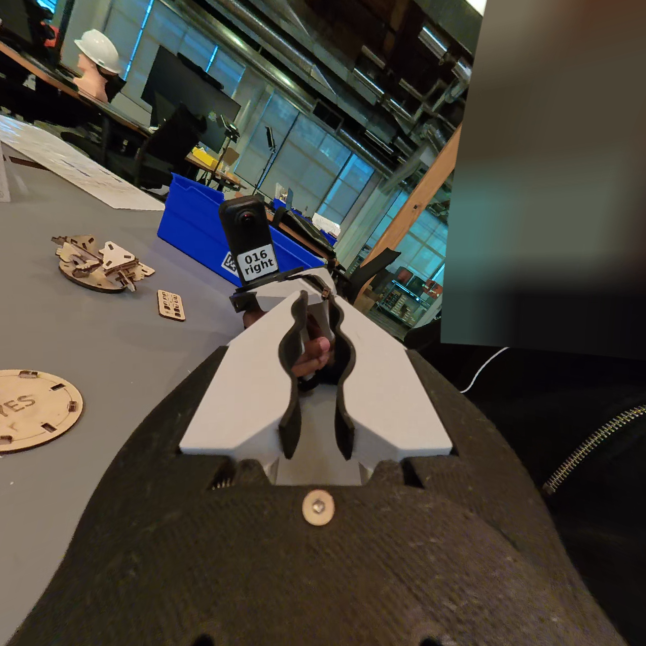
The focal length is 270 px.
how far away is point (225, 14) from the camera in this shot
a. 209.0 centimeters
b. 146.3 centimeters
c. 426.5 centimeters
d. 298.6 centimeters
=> c
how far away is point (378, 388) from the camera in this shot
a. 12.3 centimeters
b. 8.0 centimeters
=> b
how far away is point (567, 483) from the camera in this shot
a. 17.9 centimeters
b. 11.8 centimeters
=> a
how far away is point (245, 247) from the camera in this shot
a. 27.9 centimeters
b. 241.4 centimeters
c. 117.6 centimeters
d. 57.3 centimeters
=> a
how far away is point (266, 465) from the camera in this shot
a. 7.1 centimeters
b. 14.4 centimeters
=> a
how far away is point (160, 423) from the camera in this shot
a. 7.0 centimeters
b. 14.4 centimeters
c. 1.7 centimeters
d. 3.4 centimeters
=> a
